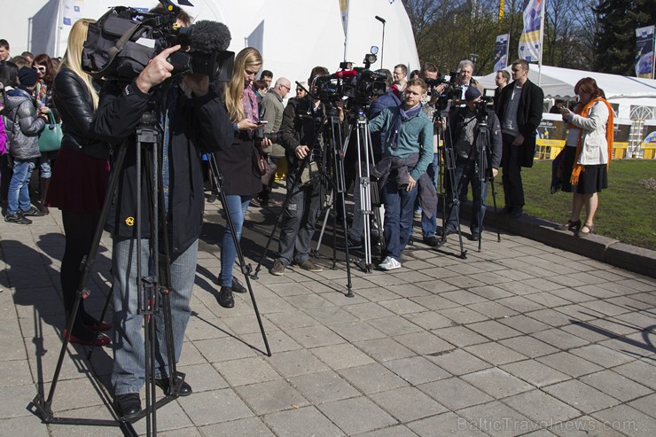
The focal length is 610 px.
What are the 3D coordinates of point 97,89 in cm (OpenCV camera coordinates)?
(-136, -76, 357)

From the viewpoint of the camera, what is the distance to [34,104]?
7.68m

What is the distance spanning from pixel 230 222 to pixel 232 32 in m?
17.1

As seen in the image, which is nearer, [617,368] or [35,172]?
[617,368]

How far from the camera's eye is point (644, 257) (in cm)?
687

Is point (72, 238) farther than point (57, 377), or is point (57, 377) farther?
point (72, 238)

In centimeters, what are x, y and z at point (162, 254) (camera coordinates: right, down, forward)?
(-86, 19, 313)

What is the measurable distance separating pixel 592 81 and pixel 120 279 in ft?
22.1

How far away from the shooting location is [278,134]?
5812 millimetres

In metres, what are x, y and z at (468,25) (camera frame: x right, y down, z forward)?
(9.10, -12.52, 39.25)

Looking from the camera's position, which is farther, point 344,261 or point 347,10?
point 347,10

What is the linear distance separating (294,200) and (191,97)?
115 inches

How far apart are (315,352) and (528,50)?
16.2m

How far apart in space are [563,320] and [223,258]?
298 centimetres

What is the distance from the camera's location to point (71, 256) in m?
3.94

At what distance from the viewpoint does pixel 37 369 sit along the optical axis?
11.9 ft

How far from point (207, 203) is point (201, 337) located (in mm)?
5152

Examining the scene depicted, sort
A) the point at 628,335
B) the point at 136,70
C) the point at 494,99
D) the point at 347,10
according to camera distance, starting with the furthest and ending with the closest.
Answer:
the point at 347,10, the point at 494,99, the point at 628,335, the point at 136,70

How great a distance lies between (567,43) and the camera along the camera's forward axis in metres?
46.1

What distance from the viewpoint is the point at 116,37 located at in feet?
9.28

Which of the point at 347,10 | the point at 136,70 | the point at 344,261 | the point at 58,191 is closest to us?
the point at 136,70

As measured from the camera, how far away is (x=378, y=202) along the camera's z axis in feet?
20.6

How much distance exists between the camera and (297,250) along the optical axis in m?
6.25
